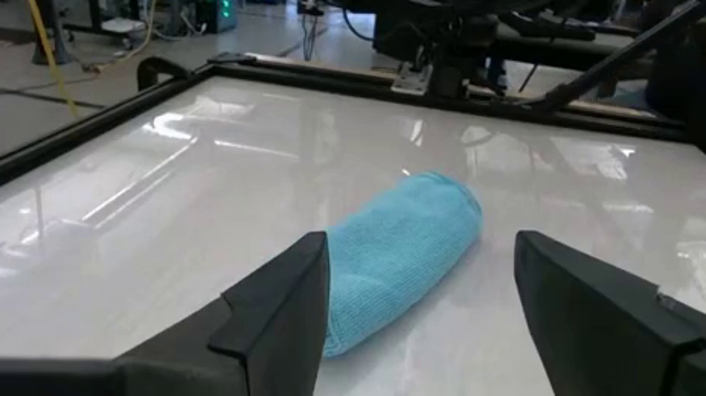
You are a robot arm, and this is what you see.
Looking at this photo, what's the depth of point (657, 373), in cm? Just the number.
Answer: 6.0
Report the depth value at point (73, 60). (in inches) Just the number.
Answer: 122.6
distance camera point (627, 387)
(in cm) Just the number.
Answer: 6.6
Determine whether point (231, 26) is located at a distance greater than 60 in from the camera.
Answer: Yep.
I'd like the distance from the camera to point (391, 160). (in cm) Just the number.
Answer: 54.0
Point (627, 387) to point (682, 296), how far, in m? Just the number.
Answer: 0.372
